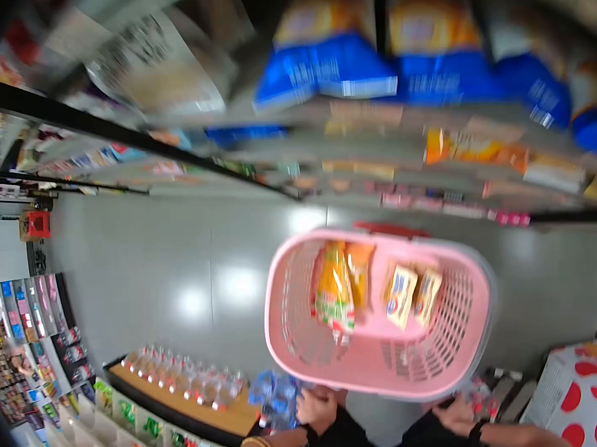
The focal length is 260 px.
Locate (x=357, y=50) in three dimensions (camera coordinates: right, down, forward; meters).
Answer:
(0.035, -0.120, 0.145)

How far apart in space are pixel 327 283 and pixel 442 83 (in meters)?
0.535

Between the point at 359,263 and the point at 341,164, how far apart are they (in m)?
0.251

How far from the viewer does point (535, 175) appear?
0.905 feet

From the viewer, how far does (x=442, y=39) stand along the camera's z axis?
0.126 metres

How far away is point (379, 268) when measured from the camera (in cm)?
61.9

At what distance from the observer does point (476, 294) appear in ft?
1.210

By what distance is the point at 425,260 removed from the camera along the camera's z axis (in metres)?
0.584

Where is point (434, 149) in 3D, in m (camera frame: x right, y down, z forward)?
(0.192, -0.109, 0.322)

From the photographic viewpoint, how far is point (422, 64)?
142 millimetres

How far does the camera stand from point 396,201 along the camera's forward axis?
86.4 centimetres

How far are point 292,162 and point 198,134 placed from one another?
0.200 metres

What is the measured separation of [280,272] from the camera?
46.1cm

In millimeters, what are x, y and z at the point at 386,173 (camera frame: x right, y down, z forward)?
(186, -108, 522)

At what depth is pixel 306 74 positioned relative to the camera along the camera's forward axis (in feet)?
0.553

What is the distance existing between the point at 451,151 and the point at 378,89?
0.218 metres
